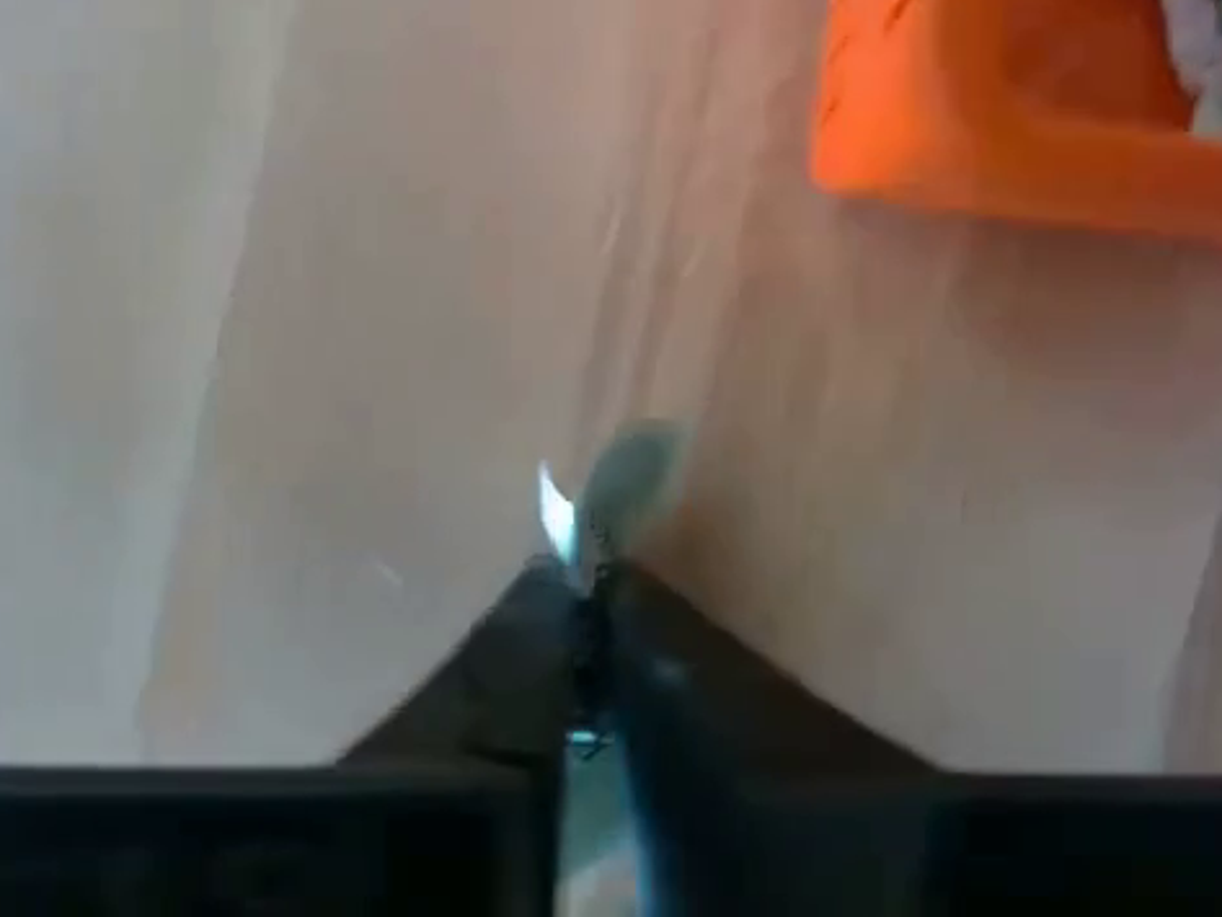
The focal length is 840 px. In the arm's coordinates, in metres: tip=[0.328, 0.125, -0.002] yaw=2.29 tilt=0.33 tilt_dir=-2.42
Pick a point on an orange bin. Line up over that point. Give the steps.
Orange bin: pixel (967, 133)
Going straight down, the gripper lands at: (594, 607)
Gap right in the picture ≈ 0.031 m
Gap up in the picture ≈ 0.049 m
Picture right, in the arm's axes = (cos(yaw), sin(yaw)) = (cos(2.29), sin(2.29)) = (-0.659, 0.752)
Picture up, in the arm's axes = (-sin(yaw), cos(yaw)) = (-0.752, -0.659)
Move = gap right × picture right + gap up × picture up = 0.031 × (-0.659, 0.752) + 0.049 × (-0.752, -0.659) = (-0.057, -0.009) m
Goal = tip + move = (0.328, 0.125) + (-0.057, -0.009) = (0.271, 0.116) m
Distance to move = √((-0.057)² + (-0.009)²) = 0.058 m
Lined up before moving (within 0.02 m)? 0.058 ≥ 0.02, so no
